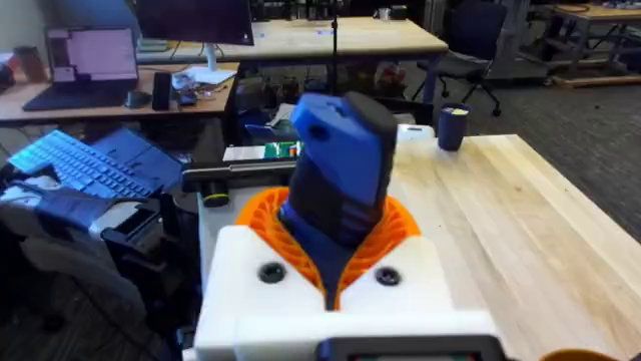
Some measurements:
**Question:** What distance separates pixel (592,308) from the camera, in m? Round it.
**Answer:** approximately 0.52m

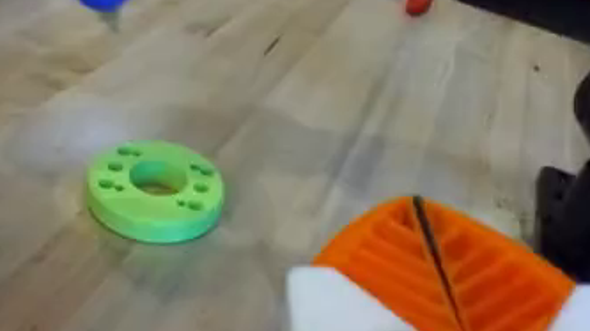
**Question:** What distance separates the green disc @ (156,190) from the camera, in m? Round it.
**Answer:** approximately 0.43m

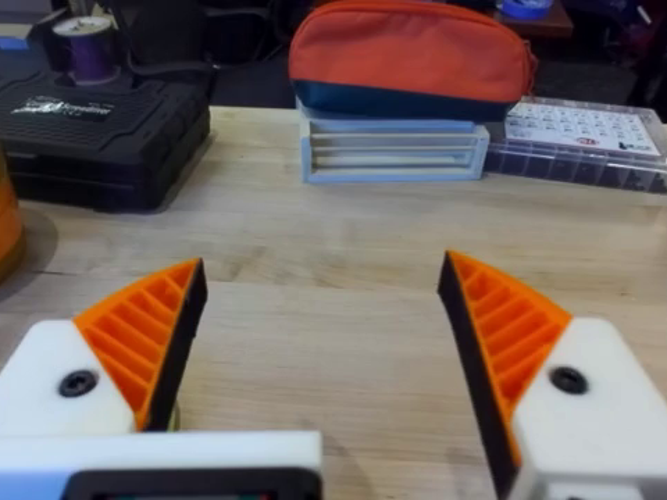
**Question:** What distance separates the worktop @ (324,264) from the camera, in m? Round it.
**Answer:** approximately 0.42m

